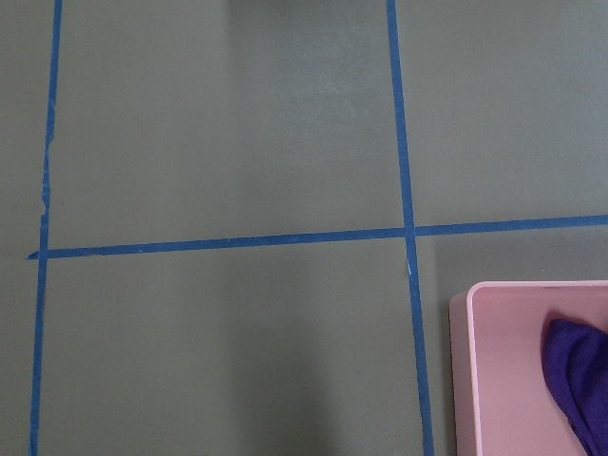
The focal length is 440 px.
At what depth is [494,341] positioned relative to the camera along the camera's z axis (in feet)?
1.42

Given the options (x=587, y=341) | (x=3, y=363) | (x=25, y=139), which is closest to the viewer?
(x=587, y=341)

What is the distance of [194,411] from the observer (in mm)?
452

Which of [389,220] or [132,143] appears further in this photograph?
[132,143]

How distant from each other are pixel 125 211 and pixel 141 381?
18.5 centimetres

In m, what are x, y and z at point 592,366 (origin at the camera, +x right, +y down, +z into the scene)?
(0.266, 0.129, 0.405)

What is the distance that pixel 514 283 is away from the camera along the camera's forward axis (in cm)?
34.4

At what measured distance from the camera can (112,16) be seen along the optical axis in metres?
0.53

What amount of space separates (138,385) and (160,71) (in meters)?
0.35

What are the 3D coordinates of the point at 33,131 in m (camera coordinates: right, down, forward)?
(-0.320, -0.112, 0.517)

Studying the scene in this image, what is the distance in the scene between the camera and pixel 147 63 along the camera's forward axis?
0.52 meters

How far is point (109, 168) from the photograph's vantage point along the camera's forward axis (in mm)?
501

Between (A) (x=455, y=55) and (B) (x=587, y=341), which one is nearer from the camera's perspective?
(B) (x=587, y=341)

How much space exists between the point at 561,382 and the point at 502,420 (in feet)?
0.22

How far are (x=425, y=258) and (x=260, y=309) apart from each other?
0.18 m

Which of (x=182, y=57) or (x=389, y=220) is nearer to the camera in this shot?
(x=389, y=220)

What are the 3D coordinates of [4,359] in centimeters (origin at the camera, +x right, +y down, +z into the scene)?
(-32.9, 14.6, 47.8)

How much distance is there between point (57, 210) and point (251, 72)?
0.27m

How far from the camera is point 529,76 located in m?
0.47

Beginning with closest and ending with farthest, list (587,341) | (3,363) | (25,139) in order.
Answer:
(587,341), (3,363), (25,139)

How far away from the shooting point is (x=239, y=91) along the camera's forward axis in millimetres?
501

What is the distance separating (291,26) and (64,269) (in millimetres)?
377

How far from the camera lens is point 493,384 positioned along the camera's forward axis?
42.7 cm
